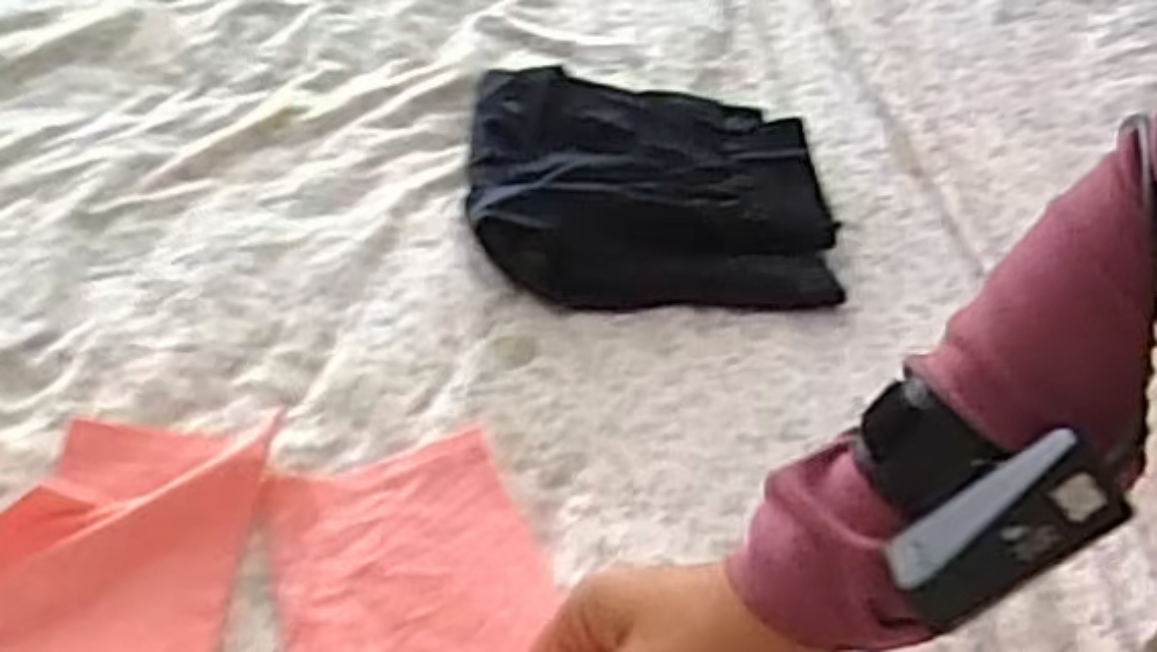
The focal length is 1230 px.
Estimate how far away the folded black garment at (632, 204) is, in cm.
83.1
